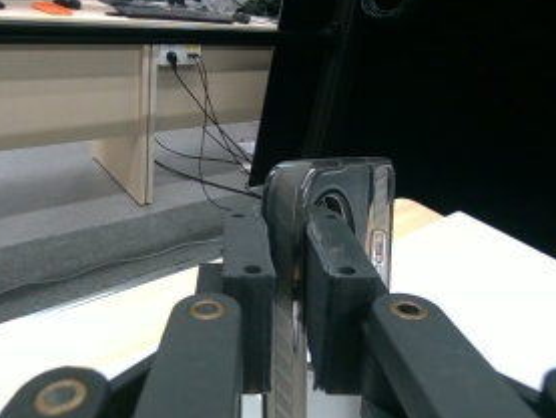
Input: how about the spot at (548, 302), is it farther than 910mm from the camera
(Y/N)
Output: N
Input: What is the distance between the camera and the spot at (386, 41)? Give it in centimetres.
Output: 136.2cm
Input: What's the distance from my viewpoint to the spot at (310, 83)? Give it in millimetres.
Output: 1521mm
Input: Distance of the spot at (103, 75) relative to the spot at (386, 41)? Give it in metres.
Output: 0.948m
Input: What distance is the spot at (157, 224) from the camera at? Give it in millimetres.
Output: 1752mm
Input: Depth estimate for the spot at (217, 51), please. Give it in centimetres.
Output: 167.4cm
